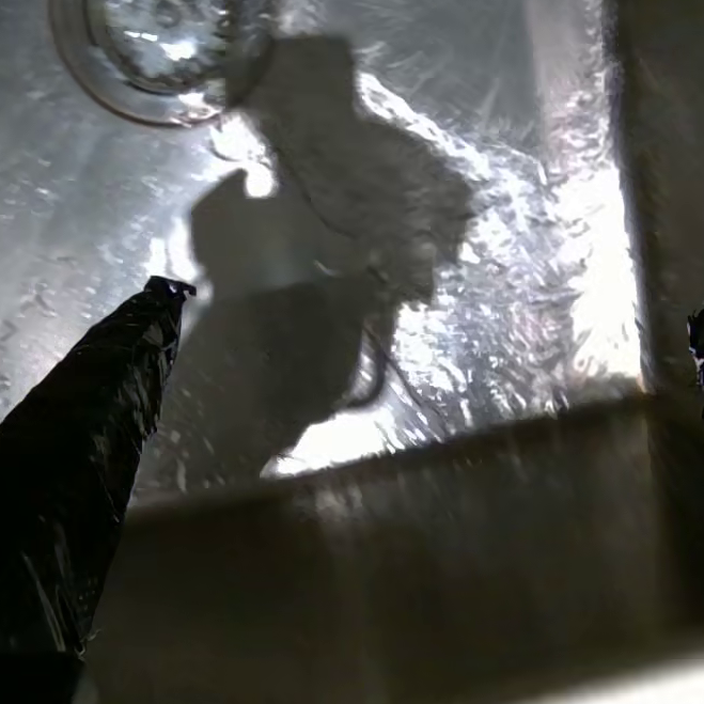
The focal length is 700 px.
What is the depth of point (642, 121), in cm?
34.3
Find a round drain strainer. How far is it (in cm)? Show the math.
Pixel: (160, 35)
Edges: (60, 50), (267, 50)
Apparent size = 267 - 60 = 207 px
Physical size ≈ 10.2 cm
Depth = focal length × physical size / apparent size = 700 × 10.2 / 207 = 34.5 cm
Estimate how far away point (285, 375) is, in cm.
39.3
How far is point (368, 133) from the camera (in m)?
0.37
